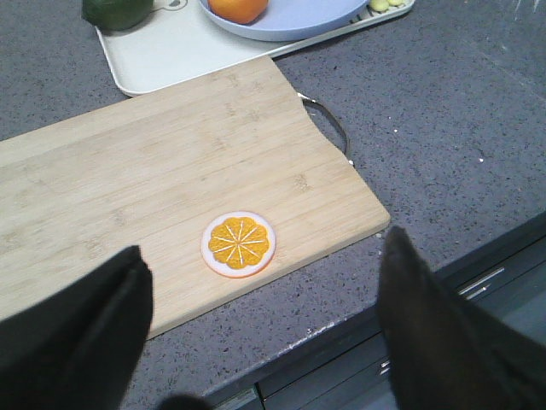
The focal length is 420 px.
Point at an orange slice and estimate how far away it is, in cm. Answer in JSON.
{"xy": [237, 243], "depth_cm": 32.6}
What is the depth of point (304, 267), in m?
0.330
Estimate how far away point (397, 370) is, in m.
0.096
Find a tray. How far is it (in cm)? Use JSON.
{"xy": [177, 46], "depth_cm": 50.6}
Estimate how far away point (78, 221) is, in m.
0.348
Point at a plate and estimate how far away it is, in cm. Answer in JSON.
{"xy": [288, 20], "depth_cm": 52.6}
